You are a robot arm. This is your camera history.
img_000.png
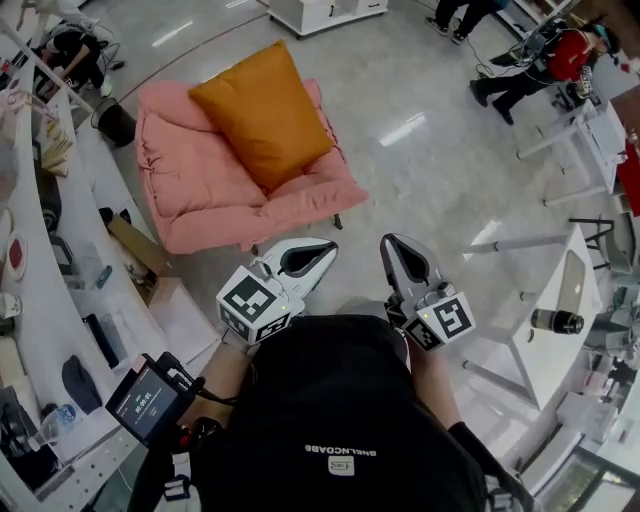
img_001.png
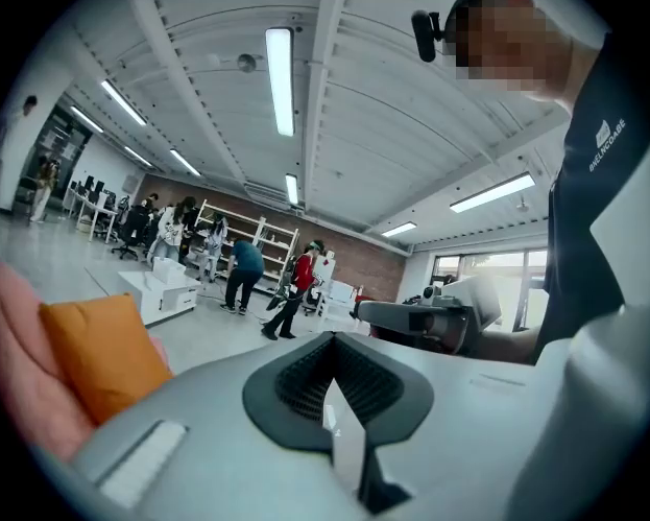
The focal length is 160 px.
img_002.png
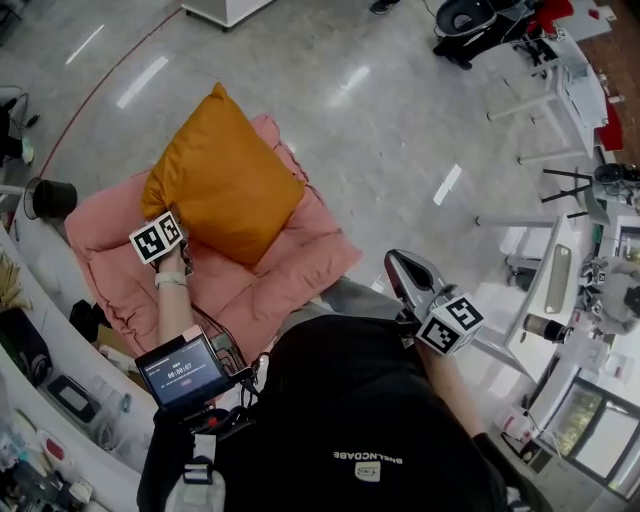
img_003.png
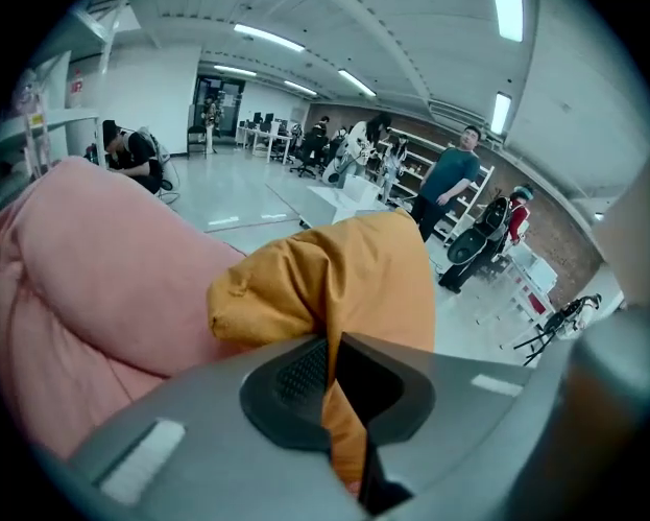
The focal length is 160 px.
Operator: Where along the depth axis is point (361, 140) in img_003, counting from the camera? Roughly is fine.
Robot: The depth is 1.6 m.
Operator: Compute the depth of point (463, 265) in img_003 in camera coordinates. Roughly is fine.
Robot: About 1.5 m from the camera.
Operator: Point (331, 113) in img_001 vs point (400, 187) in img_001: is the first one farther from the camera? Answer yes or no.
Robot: No.
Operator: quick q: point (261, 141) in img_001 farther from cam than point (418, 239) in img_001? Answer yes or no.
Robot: No.
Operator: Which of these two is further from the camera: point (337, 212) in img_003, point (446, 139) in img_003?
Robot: My answer is point (446, 139) in img_003.
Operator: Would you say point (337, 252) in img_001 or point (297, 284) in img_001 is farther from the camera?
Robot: I'd go with point (337, 252) in img_001.
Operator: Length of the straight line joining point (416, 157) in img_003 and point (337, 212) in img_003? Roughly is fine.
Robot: approx 3.3 m
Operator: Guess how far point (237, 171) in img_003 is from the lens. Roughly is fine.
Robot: Depth: 2.5 m.
